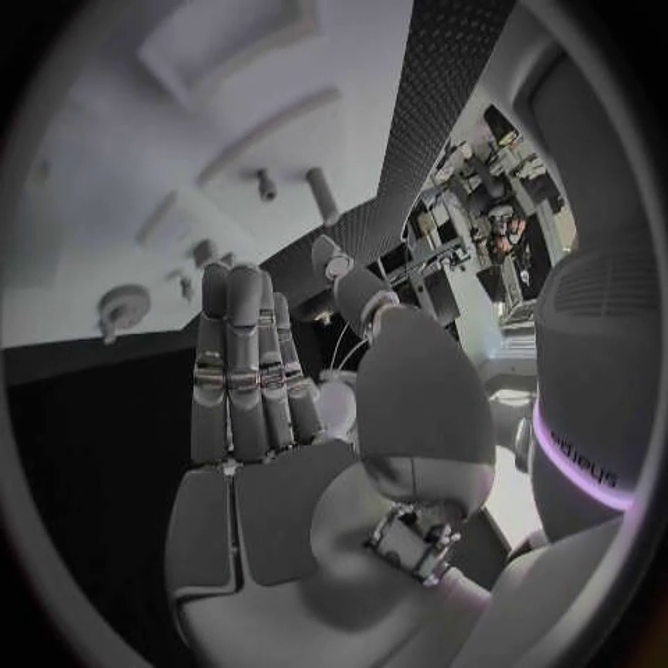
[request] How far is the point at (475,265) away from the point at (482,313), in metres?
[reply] 0.821 metres
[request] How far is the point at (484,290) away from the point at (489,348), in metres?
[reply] 1.116 metres
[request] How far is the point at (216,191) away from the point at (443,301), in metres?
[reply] 1.461 metres
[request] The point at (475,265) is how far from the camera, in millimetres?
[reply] 2979 millimetres
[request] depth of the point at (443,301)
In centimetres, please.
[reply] 123.1 centimetres
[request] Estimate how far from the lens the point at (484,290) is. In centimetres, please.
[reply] 277.1 centimetres
